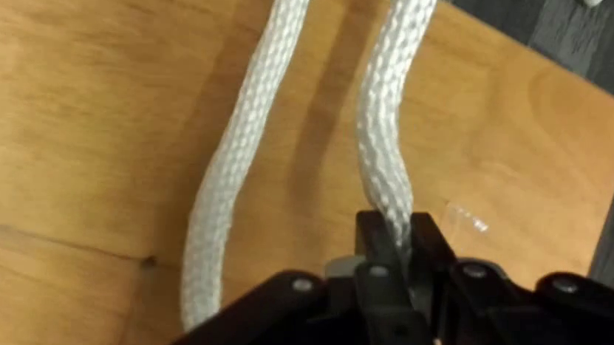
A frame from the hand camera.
Am I right that the spot at 476,2 is closer to the camera than the spot at 145,219, or not?
Answer:
No.
need distance the spot at 57,225 to the spot at 444,337
In cm, please. Leave out the unit.
Answer:
13.6
What's the range from the camera to the spot at 57,225, in cm? Leave out the unit.
Answer:
19.1
Is the spot at 571,212 nearer the camera than the spot at 444,337 is?
Answer:
No.
Report the depth difference of the spot at 224,45 with respect to the spot at 465,297. In cm, please. Leave out the unit.
Answer:
8.6
Give an estimate of the distance between the spot at 224,45 and the spot at 476,2. In cm, please. Leave out the unit.
Answer:
126.1
Measure the straight-line distance from the spot at 571,212 to the spot at 465,297. In cm, please. Leave out the unit.
Answer:
19.9
